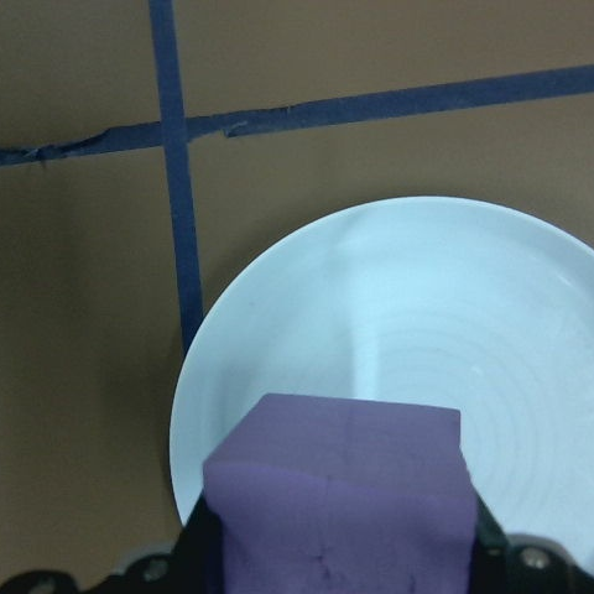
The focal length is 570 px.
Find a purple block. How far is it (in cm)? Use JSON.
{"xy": [342, 495], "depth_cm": 12.8}
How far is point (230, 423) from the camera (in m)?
0.23
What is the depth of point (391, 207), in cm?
21.2
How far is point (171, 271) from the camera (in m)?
0.24
